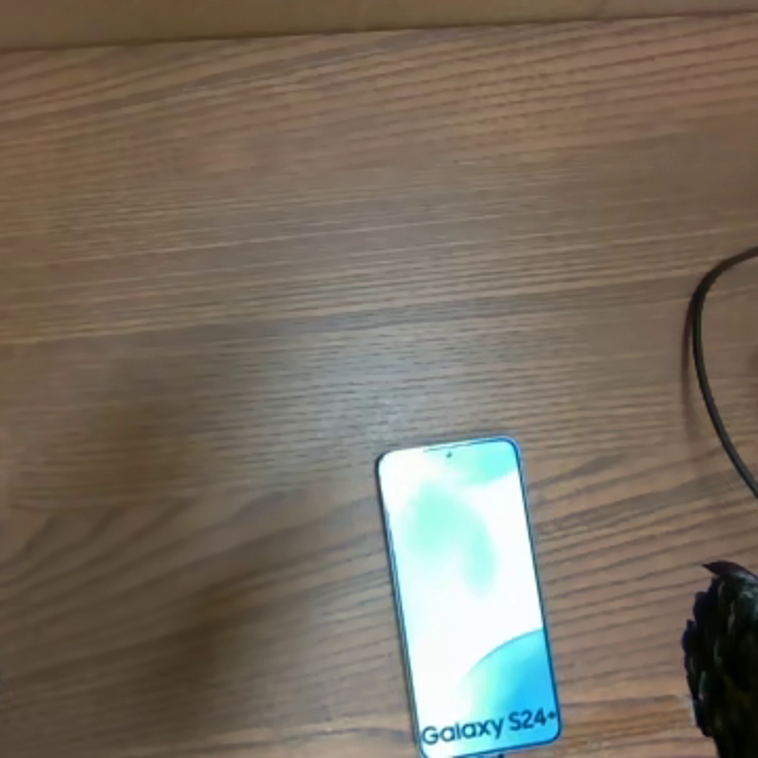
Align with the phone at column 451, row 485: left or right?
The lateral correction needed for the phone at column 451, row 485 is to the right.
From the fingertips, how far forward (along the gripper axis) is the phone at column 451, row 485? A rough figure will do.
Counting only the direction the gripper points, the phone at column 451, row 485 is ahead of the jaw tips by 23 centimetres.
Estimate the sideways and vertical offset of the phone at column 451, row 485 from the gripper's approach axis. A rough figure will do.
Aligning the claw with the phone at column 451, row 485 in the gripper frame takes 7 centimetres right and 13 centimetres down.
